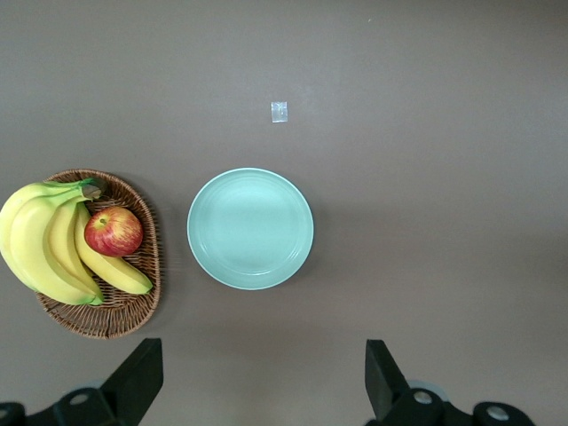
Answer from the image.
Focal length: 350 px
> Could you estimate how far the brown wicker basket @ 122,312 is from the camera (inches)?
Around 22.8 in.
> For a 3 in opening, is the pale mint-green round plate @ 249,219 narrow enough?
No.
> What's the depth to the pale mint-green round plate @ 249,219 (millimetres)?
559 mm from the camera.
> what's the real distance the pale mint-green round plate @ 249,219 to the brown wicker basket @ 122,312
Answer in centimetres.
Best guess: 27.0 cm.
